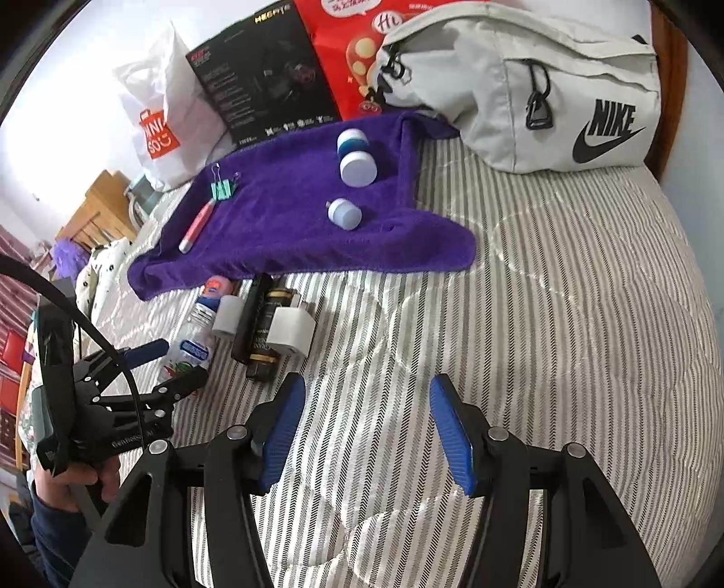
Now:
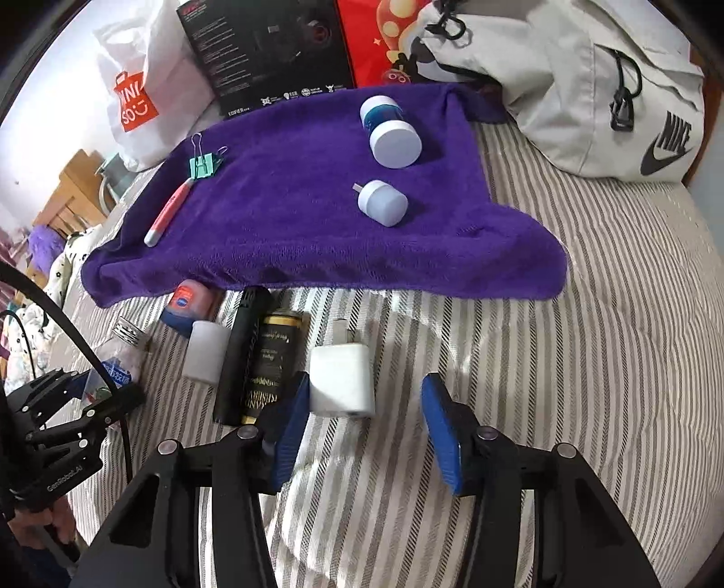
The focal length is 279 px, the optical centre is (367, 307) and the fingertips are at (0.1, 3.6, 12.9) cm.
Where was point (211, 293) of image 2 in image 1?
[232, 283]
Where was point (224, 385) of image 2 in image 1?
[239, 336]
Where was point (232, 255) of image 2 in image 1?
[246, 254]
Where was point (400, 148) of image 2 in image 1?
[361, 172]
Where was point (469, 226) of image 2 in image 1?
[388, 224]
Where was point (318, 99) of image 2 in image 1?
[307, 133]
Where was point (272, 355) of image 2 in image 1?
[271, 315]
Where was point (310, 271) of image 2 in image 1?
[294, 260]
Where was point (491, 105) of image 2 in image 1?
[443, 124]
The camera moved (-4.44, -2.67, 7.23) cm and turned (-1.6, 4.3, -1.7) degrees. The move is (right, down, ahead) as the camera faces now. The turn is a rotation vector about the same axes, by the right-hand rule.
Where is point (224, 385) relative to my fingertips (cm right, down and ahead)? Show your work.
In image 1: (239, 336)
Lens distortion: too large to triangulate
Estimated depth ≈ 12.1 cm
Right of the camera ≈ -7.1 cm
Down from the camera ≈ 3.8 cm
From the fingertips = (right, down, depth) - fingertips = (-7.1, 3.8, 12.1) - (0.1, 3.6, 12.9) = (-7.2, 0.2, -0.8) cm
Between the fingers? no
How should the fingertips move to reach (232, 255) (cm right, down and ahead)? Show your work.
In image 1: (246, 254)
Lens distortion: too large to triangulate
Estimated depth ≈ 13.4 cm
Right of the camera ≈ -7.2 cm
Down from the camera ≈ -2.8 cm
From the fingertips = (right, down, depth) - fingertips = (-7.2, -2.8, 13.4) - (0.1, 3.6, 12.9) = (-7.3, -6.4, 0.5) cm
Between the fingers? no
